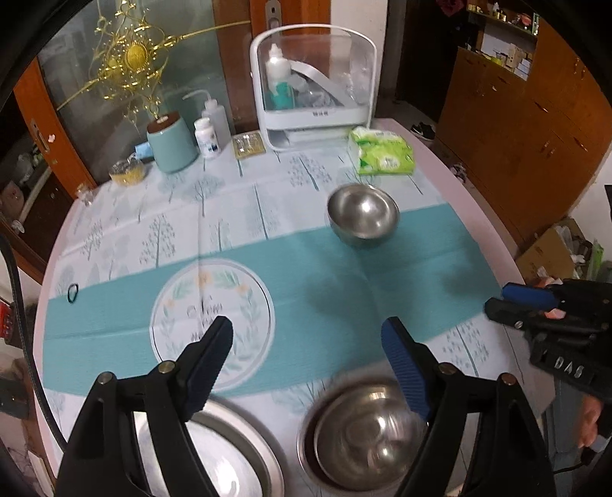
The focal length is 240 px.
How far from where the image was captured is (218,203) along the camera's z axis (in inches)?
16.77

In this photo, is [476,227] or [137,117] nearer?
[476,227]

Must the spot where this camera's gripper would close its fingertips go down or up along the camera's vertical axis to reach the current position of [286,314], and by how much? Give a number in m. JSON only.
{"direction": "down", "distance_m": 0.041}

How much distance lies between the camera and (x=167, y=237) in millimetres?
389

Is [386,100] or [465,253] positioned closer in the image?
[465,253]

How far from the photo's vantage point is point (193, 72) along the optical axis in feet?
1.343

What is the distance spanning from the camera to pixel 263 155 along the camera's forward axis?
0.505 m

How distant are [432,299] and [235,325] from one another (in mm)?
291

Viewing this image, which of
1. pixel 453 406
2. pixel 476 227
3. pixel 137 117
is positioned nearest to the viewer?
pixel 453 406

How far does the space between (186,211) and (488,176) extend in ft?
6.522

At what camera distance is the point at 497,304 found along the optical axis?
0.444 feet

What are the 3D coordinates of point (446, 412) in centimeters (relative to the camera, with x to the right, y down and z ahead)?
(4.3, 4.7, 5.1)

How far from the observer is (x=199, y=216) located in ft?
1.352

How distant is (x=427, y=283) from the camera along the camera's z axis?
0.330 metres

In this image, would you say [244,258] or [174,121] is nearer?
[244,258]

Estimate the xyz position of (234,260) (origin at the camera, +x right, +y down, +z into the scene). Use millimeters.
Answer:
(-110, 3, 360)

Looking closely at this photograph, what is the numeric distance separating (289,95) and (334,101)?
9.5cm

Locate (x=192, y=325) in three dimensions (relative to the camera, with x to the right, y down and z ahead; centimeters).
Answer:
(-16.2, 9.7, 30.5)

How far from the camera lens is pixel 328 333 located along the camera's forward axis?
30.0 cm

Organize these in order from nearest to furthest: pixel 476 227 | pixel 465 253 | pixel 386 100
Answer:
1. pixel 465 253
2. pixel 476 227
3. pixel 386 100

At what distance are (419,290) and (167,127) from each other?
0.598 m

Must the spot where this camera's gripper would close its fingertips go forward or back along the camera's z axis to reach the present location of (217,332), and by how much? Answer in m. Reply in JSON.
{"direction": "back", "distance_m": 0.035}

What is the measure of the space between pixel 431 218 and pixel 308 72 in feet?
1.202

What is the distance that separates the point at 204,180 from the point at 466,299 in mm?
563

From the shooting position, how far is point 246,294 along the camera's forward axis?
13.00 inches

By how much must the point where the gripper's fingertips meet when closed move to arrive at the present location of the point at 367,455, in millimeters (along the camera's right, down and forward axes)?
(68, 179, 52)

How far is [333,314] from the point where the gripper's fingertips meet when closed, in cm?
19.0
